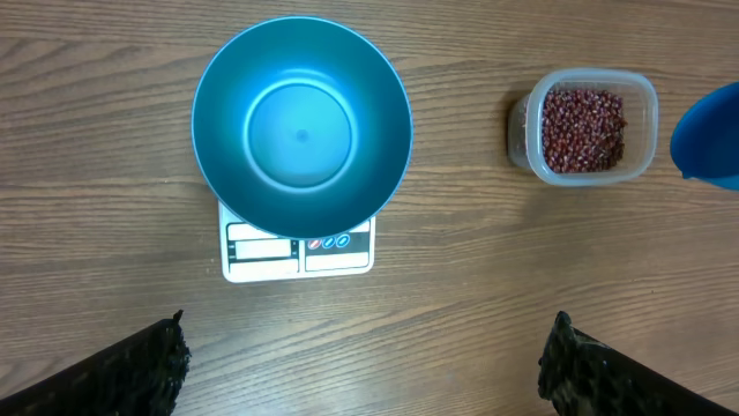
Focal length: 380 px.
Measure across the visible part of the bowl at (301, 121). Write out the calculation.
True size ≈ 16.6 cm
Opposite edges: (192, 127), (412, 127)
Size in the image = 412 - 192 = 220 px
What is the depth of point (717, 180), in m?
0.297
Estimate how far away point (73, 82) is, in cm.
32.6
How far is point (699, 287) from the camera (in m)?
0.561
